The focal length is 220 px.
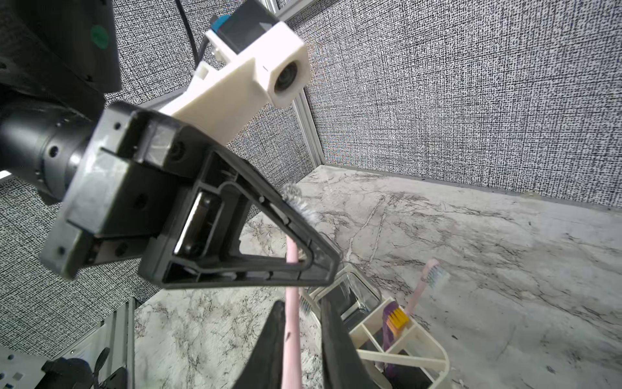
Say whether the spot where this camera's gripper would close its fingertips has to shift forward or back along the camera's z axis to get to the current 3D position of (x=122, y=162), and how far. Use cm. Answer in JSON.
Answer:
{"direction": "back", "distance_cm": 1.7}

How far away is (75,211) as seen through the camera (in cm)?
7.7

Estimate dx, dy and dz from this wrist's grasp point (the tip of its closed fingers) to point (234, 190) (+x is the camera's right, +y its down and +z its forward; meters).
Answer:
(-0.034, -0.050, 0.010)

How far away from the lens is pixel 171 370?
0.404 m

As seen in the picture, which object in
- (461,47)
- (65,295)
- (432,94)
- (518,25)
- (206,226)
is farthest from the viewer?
(65,295)

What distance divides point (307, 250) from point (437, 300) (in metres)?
0.337

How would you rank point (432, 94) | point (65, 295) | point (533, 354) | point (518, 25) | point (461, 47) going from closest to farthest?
point (533, 354)
point (518, 25)
point (461, 47)
point (432, 94)
point (65, 295)

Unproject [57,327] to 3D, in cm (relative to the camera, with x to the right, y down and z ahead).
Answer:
(-61.1, 32.2, 54.1)

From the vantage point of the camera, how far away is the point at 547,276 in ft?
1.030

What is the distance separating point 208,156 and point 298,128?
756 millimetres

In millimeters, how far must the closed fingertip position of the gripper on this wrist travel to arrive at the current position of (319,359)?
302

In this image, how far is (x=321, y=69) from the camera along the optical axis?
2.227ft

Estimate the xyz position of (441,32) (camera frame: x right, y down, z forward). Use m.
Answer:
(0.263, -0.276, 0.411)

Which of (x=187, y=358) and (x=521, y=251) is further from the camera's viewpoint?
(x=187, y=358)

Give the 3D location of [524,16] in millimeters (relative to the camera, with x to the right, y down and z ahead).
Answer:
(335, -242, 327)

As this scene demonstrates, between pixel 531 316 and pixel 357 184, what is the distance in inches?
18.15

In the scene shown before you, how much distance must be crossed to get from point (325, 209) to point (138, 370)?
52.8 cm

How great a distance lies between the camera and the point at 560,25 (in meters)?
0.307

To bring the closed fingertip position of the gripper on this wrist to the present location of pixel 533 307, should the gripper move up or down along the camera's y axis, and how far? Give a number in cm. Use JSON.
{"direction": "down", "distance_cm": 9.7}

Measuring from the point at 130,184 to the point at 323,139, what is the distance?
0.793 meters

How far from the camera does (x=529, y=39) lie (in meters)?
0.334

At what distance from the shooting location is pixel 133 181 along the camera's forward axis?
0.080 meters

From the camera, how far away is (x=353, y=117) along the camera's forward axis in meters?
0.674

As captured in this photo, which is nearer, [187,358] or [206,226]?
[206,226]

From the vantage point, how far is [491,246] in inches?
14.88

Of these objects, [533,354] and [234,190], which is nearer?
[234,190]

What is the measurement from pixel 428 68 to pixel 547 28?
17.0 centimetres
